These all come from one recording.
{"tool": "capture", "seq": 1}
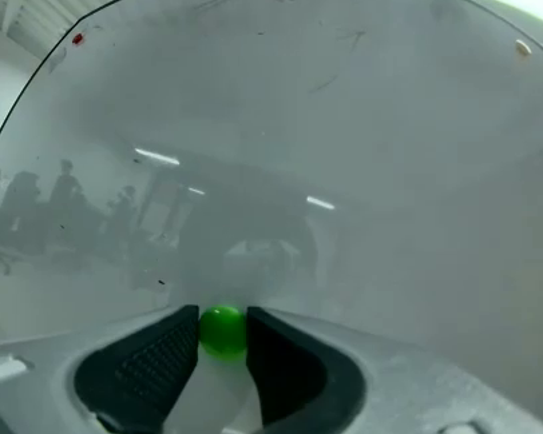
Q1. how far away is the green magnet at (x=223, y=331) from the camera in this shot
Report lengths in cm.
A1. 9.6 cm

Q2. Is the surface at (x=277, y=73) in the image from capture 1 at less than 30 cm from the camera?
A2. Yes

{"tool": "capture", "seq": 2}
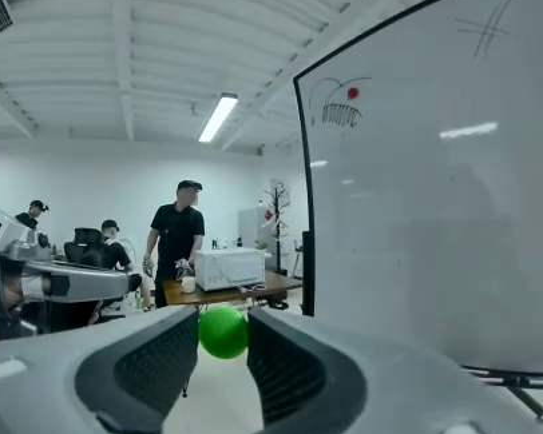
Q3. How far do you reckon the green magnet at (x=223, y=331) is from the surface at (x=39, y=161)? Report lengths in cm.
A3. 419.8 cm

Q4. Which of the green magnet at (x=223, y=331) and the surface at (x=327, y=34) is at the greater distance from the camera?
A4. The surface at (x=327, y=34)

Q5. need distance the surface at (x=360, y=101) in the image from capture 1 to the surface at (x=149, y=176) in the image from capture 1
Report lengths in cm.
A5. 14.9 cm

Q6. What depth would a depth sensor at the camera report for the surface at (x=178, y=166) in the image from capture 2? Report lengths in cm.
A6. 320.9 cm

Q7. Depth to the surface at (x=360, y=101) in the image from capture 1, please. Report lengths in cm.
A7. 12.0 cm

